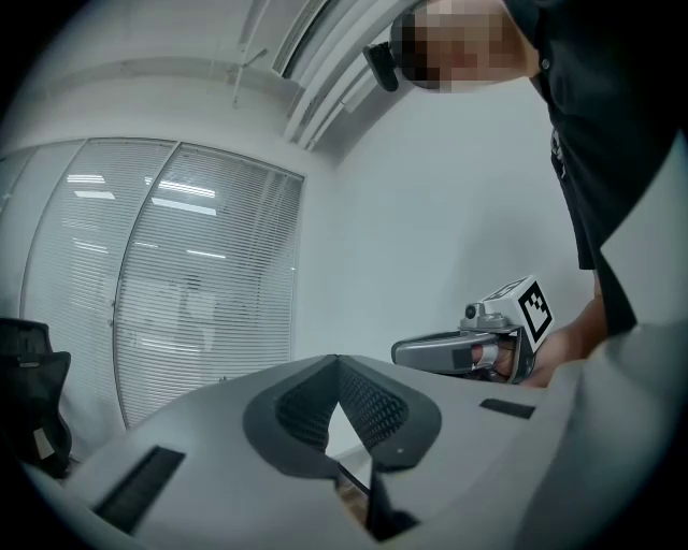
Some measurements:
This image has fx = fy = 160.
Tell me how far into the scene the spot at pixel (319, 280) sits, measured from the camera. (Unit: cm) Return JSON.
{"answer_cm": 115.3}

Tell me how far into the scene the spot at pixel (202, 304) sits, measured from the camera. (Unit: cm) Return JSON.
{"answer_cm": 73.3}

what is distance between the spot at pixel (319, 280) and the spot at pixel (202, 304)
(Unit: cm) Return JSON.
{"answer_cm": 75.7}

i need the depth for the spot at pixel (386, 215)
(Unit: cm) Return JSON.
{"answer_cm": 88.3}

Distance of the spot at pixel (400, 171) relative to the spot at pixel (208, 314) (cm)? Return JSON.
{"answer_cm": 138.2}

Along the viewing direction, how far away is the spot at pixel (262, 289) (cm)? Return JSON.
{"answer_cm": 95.1}

